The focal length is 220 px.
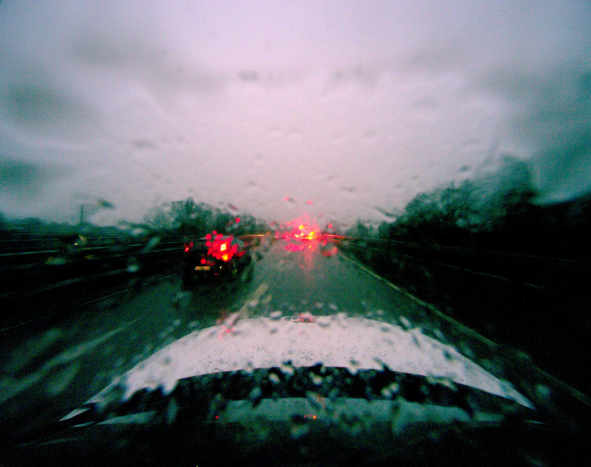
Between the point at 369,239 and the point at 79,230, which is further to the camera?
the point at 79,230

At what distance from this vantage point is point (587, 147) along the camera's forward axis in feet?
26.1

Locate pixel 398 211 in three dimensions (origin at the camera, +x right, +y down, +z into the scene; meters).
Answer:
(6.80, -1.42, 15.15)

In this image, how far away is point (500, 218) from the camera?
8.00 metres

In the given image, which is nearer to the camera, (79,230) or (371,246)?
(371,246)

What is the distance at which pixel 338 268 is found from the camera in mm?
9253

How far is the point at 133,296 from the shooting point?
529 cm

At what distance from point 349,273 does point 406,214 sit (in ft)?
28.5

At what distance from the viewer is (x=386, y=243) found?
31.3ft

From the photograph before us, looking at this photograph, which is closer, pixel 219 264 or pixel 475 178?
pixel 219 264

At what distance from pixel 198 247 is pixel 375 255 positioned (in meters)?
8.56

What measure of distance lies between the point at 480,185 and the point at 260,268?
11.5 meters

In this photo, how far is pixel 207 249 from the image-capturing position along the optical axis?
19.6 ft

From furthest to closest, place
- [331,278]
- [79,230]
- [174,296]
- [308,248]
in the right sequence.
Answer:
[308,248]
[79,230]
[331,278]
[174,296]

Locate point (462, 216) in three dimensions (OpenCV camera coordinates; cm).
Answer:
(688, -64, 934)

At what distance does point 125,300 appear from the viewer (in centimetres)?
502

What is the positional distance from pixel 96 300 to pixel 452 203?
44.0 ft

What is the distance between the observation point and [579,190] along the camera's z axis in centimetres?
680

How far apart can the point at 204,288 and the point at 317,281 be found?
3.31 m

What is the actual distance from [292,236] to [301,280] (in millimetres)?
62920

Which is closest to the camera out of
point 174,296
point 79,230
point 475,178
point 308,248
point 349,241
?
point 174,296

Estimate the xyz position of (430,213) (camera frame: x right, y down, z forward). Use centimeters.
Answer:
(730, -105, 1236)

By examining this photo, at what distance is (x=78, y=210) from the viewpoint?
20306 millimetres
